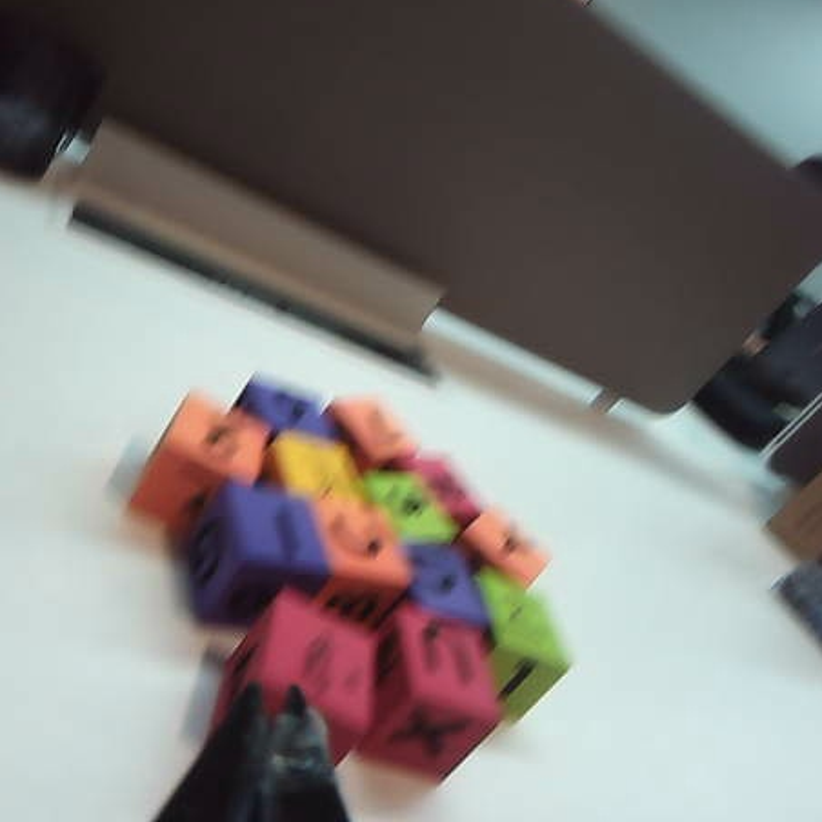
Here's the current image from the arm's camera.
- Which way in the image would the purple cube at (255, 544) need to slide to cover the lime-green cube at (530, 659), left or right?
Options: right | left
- right
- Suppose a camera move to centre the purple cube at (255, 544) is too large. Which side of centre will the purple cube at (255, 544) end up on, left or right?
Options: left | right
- right
